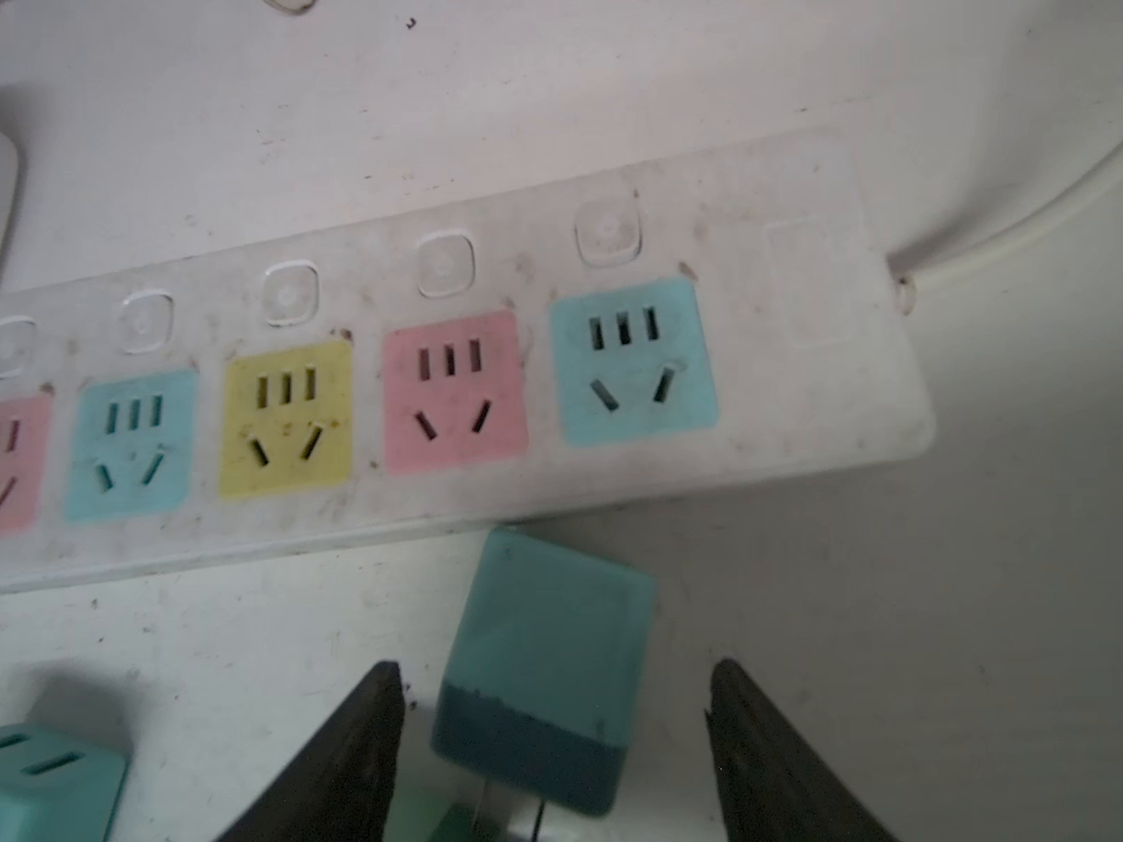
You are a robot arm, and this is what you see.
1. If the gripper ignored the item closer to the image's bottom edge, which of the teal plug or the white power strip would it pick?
The white power strip.
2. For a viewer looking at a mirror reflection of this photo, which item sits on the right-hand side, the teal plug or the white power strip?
The teal plug.
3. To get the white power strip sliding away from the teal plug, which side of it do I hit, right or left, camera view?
Left.
